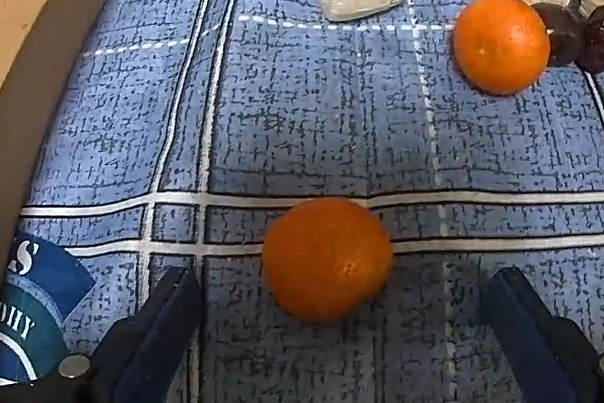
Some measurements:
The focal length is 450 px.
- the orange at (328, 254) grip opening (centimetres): 3
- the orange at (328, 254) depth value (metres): 0.09
